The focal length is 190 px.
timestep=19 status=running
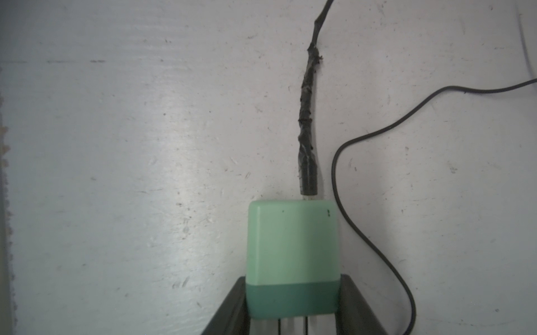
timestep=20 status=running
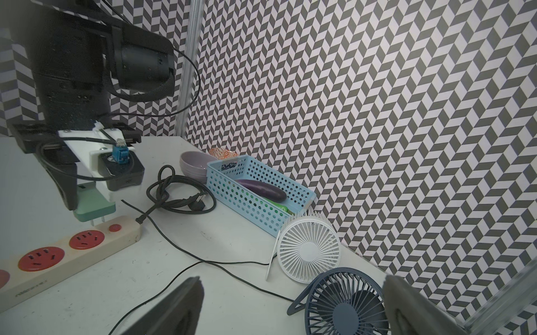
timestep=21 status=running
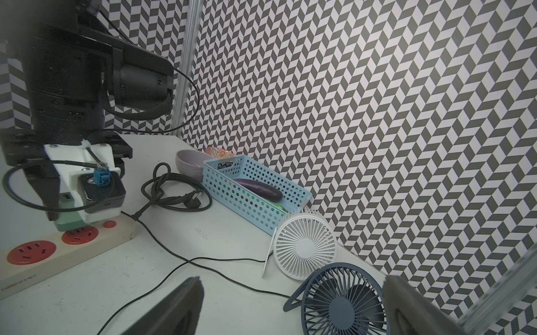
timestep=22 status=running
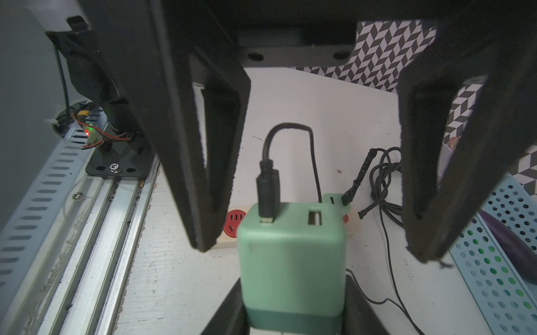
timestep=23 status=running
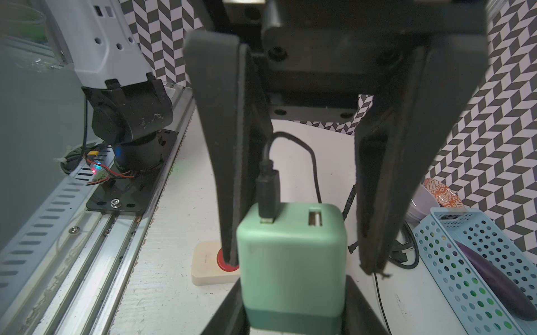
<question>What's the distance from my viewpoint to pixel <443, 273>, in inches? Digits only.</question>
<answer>14.4</answer>
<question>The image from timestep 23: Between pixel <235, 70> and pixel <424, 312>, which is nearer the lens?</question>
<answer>pixel <235, 70></answer>
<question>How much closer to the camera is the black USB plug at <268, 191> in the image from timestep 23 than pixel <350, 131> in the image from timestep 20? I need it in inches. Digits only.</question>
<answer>18.2</answer>
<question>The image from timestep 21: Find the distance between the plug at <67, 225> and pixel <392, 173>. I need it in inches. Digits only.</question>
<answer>25.9</answer>
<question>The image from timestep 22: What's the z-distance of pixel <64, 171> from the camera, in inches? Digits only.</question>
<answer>10.1</answer>
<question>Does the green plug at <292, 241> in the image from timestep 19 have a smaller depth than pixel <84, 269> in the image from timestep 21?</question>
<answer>Yes</answer>
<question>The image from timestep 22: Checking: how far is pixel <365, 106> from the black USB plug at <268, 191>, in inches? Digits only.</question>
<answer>23.4</answer>
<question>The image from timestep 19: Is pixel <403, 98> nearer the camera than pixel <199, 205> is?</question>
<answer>No</answer>
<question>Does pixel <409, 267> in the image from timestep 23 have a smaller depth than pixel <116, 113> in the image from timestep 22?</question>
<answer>No</answer>
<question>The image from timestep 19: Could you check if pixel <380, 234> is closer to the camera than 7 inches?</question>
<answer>Yes</answer>
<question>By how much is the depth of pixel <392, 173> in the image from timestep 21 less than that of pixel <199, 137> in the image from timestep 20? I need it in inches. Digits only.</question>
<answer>12.6</answer>
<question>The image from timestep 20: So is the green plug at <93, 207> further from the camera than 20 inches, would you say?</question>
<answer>No</answer>
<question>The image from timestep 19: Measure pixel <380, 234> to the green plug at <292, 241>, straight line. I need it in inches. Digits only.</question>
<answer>2.7</answer>
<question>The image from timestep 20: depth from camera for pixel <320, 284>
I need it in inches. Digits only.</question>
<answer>11.7</answer>
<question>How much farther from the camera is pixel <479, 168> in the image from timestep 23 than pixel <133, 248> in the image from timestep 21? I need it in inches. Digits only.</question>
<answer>6.7</answer>
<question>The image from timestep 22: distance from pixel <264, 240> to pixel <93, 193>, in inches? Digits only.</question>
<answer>12.1</answer>
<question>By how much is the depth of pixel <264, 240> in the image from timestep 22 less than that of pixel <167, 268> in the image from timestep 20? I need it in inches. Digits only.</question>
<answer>10.2</answer>
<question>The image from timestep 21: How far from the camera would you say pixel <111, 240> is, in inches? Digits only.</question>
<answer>12.2</answer>
